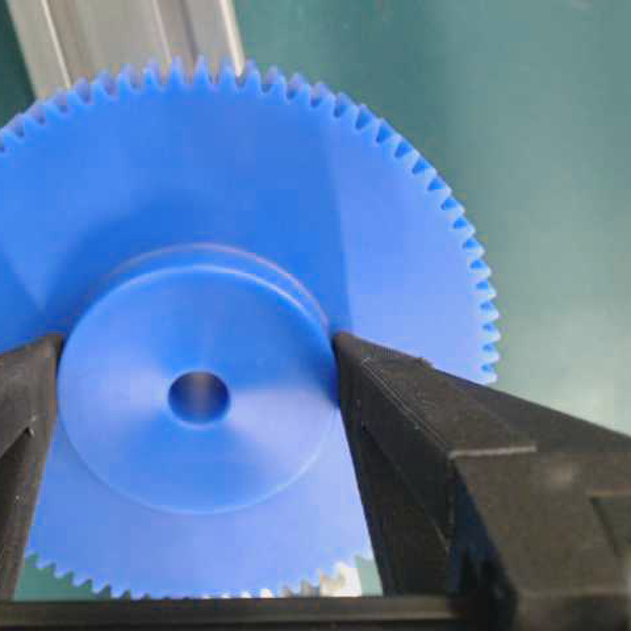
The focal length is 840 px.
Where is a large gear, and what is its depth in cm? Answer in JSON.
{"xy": [196, 224], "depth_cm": 16.0}
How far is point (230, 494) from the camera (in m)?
0.166
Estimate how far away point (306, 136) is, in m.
0.152
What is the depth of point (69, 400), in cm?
15.7
